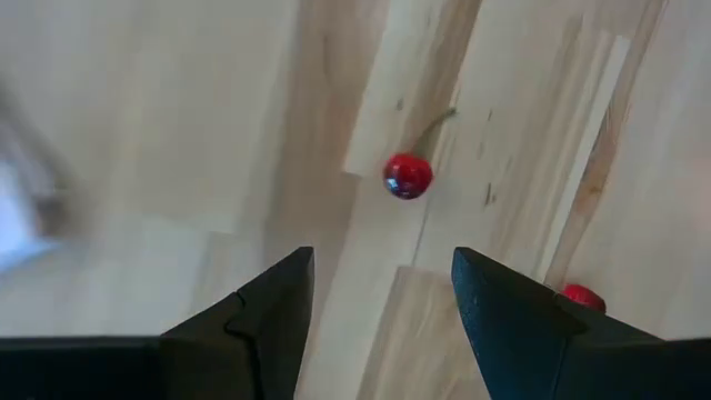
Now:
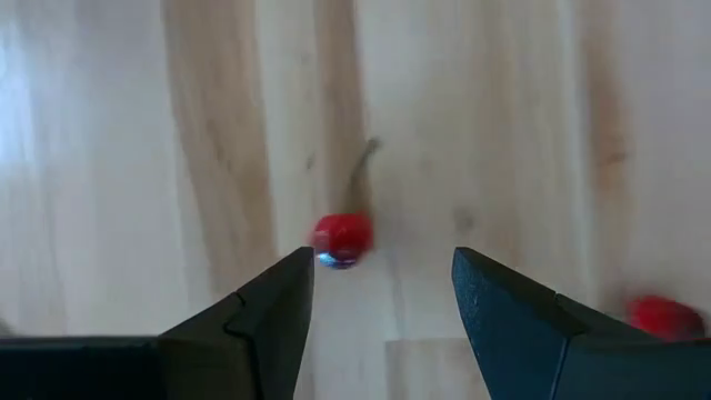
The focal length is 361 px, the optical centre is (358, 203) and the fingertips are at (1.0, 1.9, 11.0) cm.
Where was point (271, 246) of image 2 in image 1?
[341, 160]
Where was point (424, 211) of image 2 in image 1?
[467, 178]
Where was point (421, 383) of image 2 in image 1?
[410, 304]
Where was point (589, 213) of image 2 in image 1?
[566, 221]
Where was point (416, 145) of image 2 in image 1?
[481, 125]
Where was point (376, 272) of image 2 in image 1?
[415, 209]
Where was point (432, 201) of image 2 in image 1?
[475, 173]
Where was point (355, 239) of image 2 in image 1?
[417, 179]
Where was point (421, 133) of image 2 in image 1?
[488, 119]
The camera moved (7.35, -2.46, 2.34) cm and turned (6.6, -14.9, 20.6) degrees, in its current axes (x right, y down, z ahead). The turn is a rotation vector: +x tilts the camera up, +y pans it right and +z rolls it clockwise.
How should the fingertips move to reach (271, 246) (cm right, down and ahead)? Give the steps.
Match in image 1: (341, 160)
Lens distortion: small
Corrected for the turn = (341, 160) rotated by (-6.6, 14.9, -20.6) degrees = (427, 193)
Disparity in x = 427 - 271 = 156 px
Pixels from centre = 427 - 358 = 69 px
Depth = (focal length * move right - pixels from centre * move ahead) / disparity = (361 * 7.35 - 69 * 2.34) / 156 = (2653.35 - 161.46) / 156 = 2491.89 / 156 = 16.0 cm
Right of the camera = (x - centre x) * depth / focal length = (271 - 358) * 16.0 / 361 = -3.9 cm
Down from the camera = (y - centre y) * depth / focal length = (246 - 203) * 16.0 / 361 = 1.9 cm
From the fingertips = (right, down, depth) - fingertips = (-3.9, 1.9, 16.0) - (1.0, 1.9, 11.0) = (-4.9, 0.0, 5.0) cm
Between the fingers? no
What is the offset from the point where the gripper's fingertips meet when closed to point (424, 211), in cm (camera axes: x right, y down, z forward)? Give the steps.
Match in image 1: (467, 178)
Lens distortion: small
Corrected for the turn = (467, 178) rotated by (-6.6, 14.9, -20.6) degrees = (567, 160)
Disparity in x = 567 - 424 = 143 px
Pixels from centre = 567 - 358 = 209 px
Depth = (focal length * move right - pixels from centre * move ahead) / disparity = (361 * 7.35 - 209 * 2.34) / 143 = (2653.35 - 489.06) / 143 = 2164.29 / 143 = 15.1 cm
Right of the camera = (x - centre x) * depth / focal length = (424 - 358) * 15.1 / 361 = 2.8 cm
Down from the camera = (y - centre y) * depth / focal length = (211 - 203) * 15.1 / 361 = 0.3 cm
From the fingertips = (right, down, depth) - fingertips = (2.8, 0.3, 15.1) - (1.0, 1.9, 11.0) = (1.8, -1.6, 4.1) cm
Between the fingers? no
